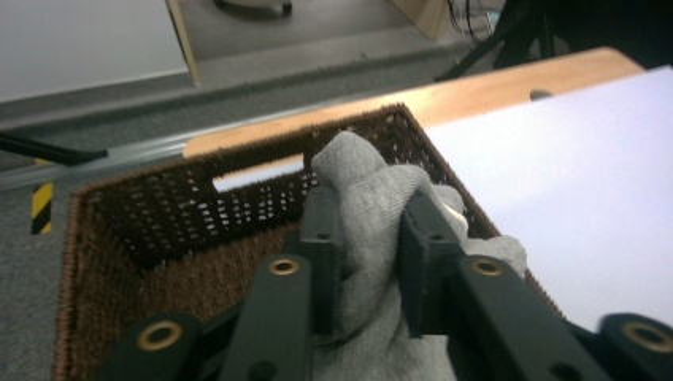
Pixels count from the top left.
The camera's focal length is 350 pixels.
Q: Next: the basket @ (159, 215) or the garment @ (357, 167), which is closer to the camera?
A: the garment
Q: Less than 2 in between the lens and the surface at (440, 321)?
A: no
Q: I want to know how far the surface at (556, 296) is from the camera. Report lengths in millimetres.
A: about 338 mm
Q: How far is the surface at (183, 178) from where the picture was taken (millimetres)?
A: about 257 mm
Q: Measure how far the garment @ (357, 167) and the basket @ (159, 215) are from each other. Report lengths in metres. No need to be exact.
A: about 0.23 m
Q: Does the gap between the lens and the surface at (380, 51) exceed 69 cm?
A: yes
